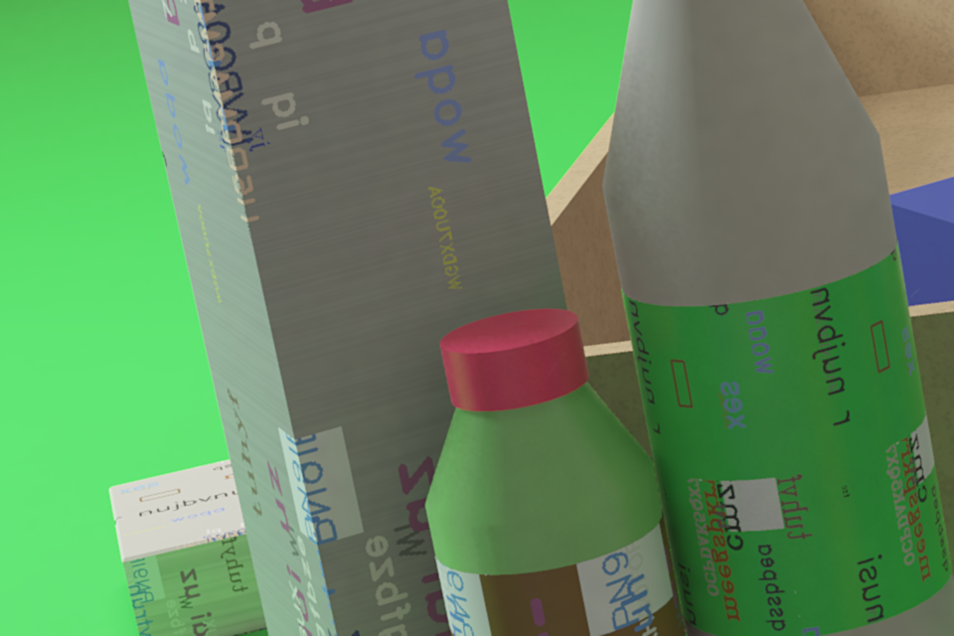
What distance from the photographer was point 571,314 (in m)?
0.73

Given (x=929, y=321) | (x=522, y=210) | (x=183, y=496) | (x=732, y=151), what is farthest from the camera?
(x=183, y=496)

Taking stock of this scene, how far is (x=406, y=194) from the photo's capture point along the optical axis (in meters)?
0.75

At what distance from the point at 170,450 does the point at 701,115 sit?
0.44 meters

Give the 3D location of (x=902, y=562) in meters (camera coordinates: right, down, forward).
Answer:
(0.091, 0.052, 0.728)

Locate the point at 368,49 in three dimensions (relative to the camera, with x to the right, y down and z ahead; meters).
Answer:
(-0.023, -0.058, 0.738)

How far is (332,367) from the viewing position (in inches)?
29.45

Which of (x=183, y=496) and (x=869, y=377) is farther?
(x=183, y=496)

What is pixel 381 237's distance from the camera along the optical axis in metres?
0.75

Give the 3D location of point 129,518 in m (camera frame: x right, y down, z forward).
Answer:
(-0.096, 0.055, 0.946)

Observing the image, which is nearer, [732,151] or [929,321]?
[732,151]

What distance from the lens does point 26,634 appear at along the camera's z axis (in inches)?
37.68

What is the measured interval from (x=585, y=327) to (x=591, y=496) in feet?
0.96

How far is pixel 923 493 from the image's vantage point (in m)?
0.73

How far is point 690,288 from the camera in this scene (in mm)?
711

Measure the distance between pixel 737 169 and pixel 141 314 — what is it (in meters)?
0.63

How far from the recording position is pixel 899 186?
1.25 metres

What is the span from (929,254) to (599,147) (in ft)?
0.47

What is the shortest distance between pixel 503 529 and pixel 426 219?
76 mm

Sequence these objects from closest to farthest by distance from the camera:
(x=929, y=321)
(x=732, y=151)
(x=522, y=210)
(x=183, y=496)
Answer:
(x=732, y=151), (x=522, y=210), (x=929, y=321), (x=183, y=496)

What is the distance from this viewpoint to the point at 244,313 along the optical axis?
2.500 ft

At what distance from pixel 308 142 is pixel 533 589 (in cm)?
10.8
